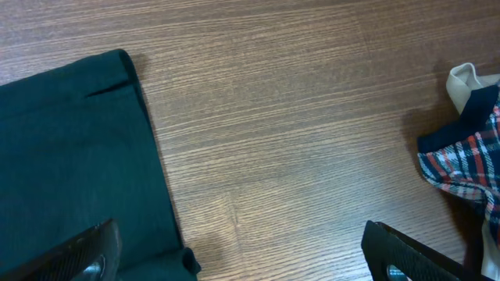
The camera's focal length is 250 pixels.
The side offset from the fingertips to the black fabric seen at (454, 133) works out to 18 cm to the right.
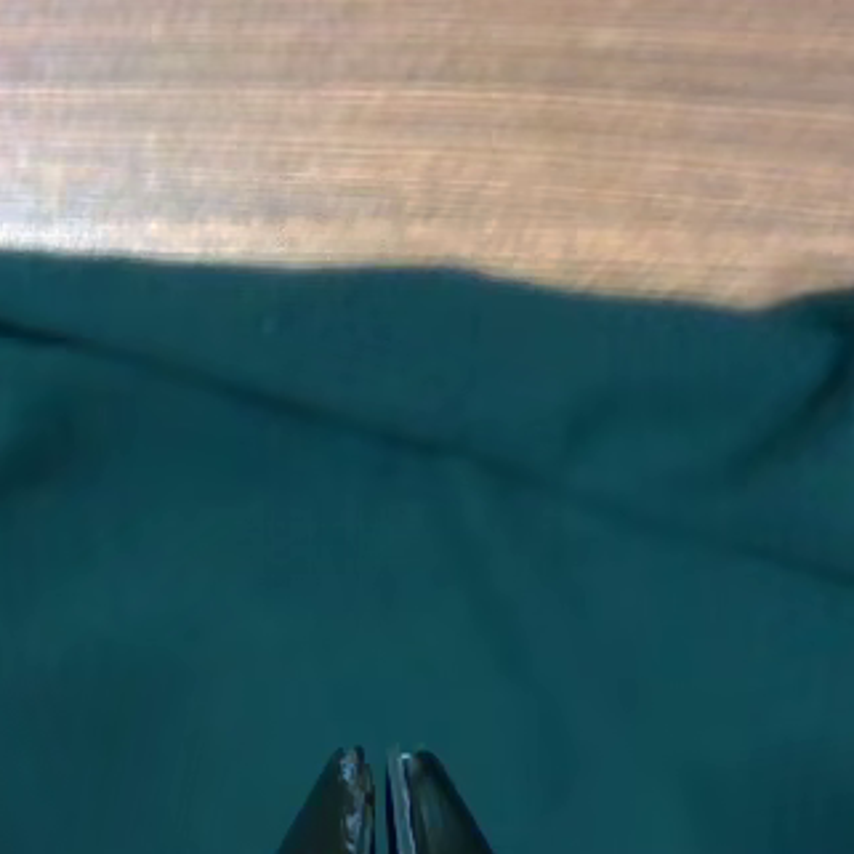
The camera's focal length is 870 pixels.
The side offset from the fingertips to the black fabric seen at (49, 533) works out to 9 cm to the left.
